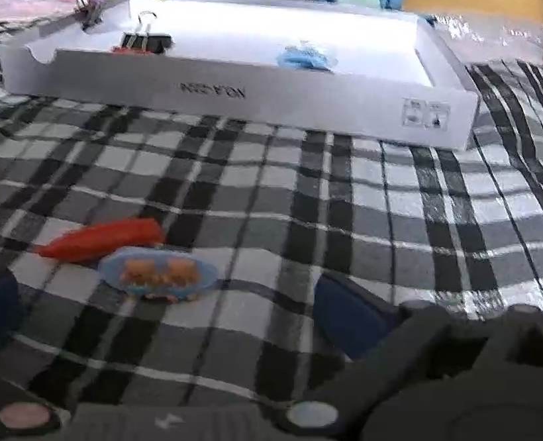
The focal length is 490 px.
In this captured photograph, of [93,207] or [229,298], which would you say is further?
[93,207]

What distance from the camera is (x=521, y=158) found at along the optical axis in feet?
0.87

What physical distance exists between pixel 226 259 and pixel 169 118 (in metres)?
0.13

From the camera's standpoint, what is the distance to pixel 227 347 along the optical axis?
148 mm

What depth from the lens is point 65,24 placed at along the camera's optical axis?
35.3 centimetres

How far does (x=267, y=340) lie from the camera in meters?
0.15

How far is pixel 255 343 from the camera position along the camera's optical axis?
15.0 centimetres

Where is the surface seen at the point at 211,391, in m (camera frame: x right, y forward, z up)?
(-0.015, 0.134, -0.049)

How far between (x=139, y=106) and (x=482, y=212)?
0.20m

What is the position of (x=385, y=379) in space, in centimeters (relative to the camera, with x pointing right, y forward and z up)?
(1.8, 7.2, -2.4)

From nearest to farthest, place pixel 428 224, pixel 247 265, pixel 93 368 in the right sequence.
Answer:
pixel 93 368
pixel 247 265
pixel 428 224

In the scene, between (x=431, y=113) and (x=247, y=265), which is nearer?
(x=247, y=265)

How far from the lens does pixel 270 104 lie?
0.27 meters

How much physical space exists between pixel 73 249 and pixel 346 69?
26.8 centimetres

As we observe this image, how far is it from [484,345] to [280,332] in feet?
0.28

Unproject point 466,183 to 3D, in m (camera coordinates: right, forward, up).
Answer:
(0.101, 0.240, 0.016)

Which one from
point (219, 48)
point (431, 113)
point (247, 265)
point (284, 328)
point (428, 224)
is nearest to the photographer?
point (284, 328)

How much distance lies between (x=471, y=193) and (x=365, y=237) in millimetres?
72

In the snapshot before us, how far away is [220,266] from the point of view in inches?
6.98

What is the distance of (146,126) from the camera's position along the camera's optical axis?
260 mm

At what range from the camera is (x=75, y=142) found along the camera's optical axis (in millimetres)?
239

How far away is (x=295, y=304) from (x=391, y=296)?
0.118 feet

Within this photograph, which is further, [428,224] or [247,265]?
[428,224]
